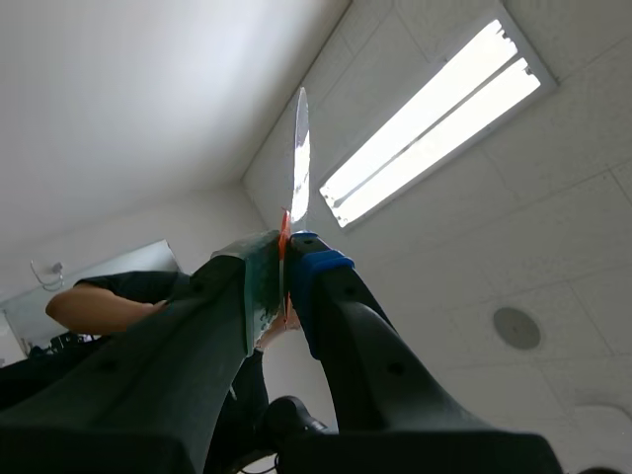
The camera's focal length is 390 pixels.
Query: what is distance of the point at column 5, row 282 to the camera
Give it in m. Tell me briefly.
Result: The point at column 5, row 282 sits 1.978 metres from the camera.
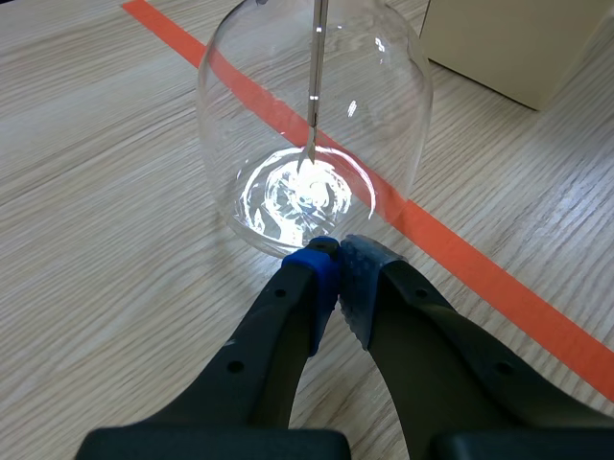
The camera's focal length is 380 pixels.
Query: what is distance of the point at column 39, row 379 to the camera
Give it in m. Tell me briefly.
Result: The point at column 39, row 379 sits 0.145 metres from the camera.
